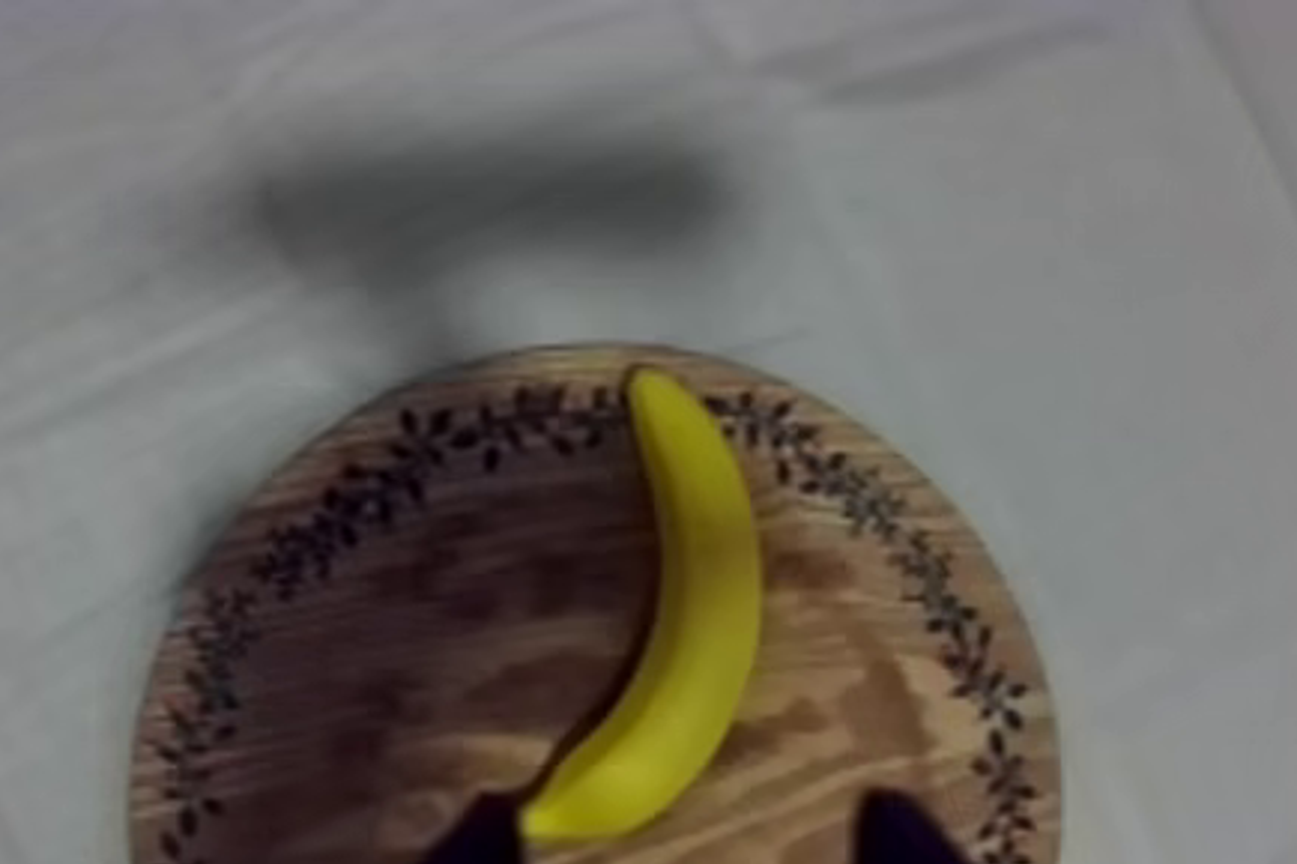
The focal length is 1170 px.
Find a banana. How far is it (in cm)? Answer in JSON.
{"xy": [700, 629], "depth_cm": 33.2}
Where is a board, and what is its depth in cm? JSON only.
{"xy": [389, 689], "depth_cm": 34.4}
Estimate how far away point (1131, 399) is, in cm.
41.0
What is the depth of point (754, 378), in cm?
36.5
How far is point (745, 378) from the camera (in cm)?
36.4
